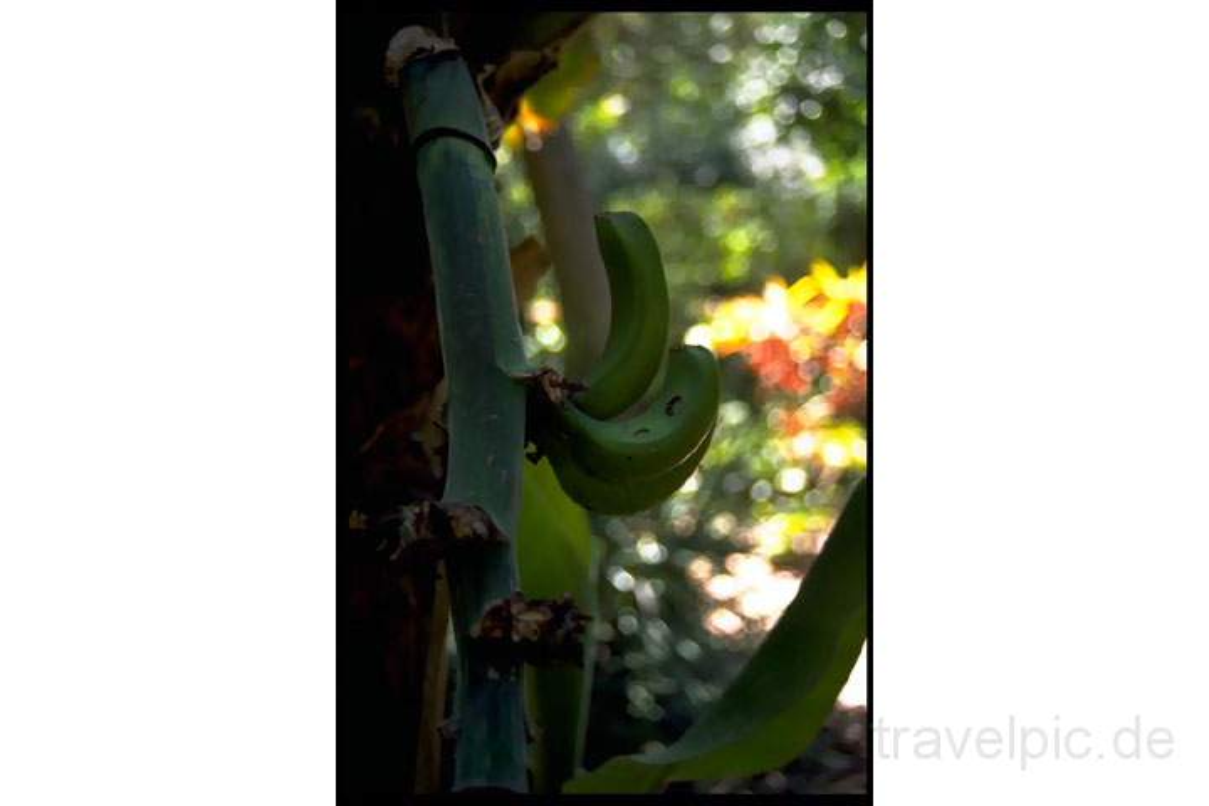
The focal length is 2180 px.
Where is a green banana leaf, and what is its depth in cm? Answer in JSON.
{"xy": [554, 578], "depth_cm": 167.0}
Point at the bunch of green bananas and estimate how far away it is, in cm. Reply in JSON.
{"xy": [622, 382], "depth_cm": 135.4}
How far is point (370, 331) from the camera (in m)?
1.642
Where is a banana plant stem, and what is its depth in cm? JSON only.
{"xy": [476, 393], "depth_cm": 128.7}
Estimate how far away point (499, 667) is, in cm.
122.3
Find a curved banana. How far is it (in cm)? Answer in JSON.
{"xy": [628, 316], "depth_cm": 139.1}
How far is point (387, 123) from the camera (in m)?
1.609
